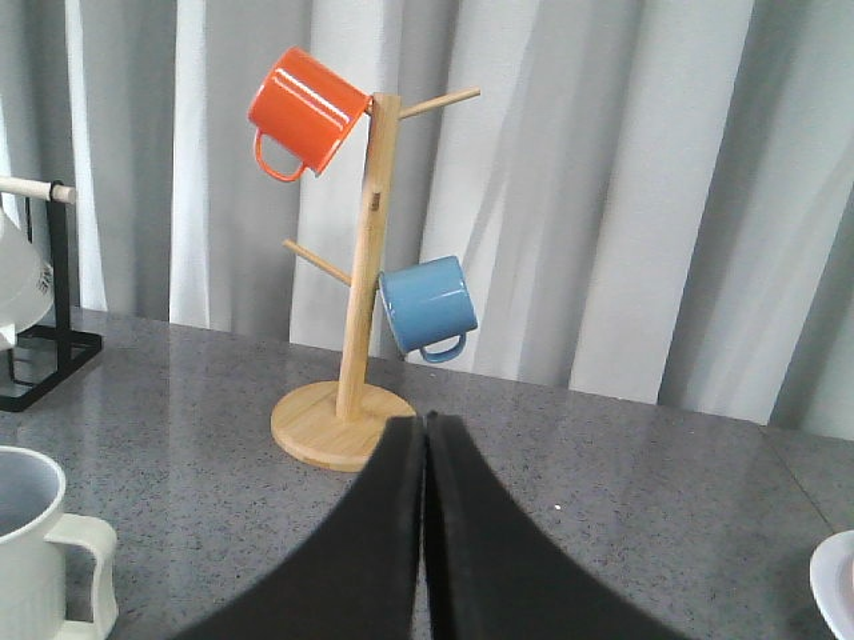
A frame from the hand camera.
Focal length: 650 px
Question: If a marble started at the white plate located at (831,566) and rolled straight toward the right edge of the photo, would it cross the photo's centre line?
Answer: no

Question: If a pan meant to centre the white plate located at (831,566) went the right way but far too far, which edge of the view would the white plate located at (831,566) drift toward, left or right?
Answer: left

